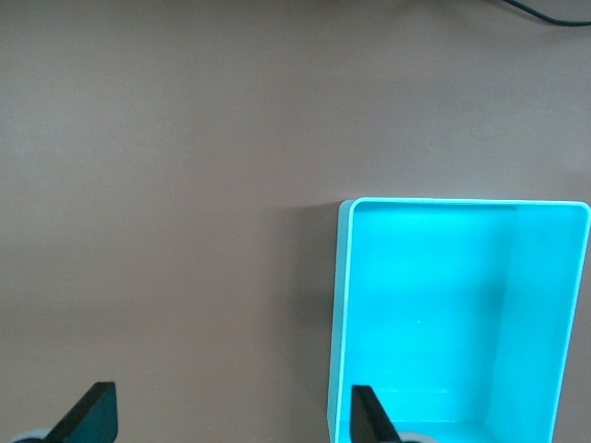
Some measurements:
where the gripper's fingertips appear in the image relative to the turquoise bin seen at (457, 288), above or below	below
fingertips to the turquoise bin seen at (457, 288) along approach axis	13 inches
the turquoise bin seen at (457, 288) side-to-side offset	10 inches to the right
